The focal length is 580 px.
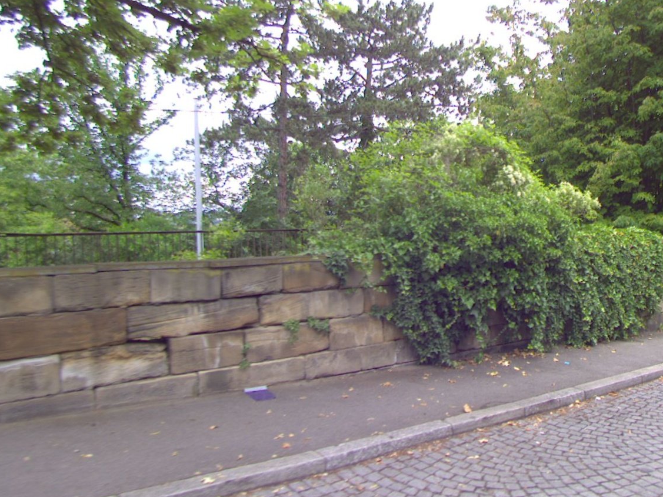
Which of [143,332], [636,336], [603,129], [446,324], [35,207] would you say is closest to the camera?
[143,332]

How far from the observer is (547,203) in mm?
8507

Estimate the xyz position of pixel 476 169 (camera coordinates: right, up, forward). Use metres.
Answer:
(1.73, 0.91, 6.82)

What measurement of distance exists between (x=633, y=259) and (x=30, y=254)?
22.3m

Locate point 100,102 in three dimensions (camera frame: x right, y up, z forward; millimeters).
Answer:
(-3620, 2228, 9832)

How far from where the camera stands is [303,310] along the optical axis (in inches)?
218

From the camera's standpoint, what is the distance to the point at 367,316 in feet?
19.3

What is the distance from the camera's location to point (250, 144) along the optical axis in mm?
26342

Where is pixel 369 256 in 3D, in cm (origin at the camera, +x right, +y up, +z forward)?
(37, -8, 565)

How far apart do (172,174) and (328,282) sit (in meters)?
20.6

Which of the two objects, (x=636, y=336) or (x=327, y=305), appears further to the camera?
(x=636, y=336)

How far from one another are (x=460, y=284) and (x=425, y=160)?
143cm

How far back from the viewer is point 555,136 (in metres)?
13.0

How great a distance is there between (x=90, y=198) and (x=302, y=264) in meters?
23.6

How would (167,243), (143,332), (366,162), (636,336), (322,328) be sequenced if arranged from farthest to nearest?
(167,243) → (636,336) → (366,162) → (322,328) → (143,332)

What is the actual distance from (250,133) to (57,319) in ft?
74.7

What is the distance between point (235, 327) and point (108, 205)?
24.0 metres

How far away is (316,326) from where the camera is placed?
18.3 feet

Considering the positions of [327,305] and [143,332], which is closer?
[143,332]

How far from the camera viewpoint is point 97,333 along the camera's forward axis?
458cm

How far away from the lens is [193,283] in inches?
197

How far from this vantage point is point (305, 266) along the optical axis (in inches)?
217

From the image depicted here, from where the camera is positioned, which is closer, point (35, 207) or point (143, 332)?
point (143, 332)
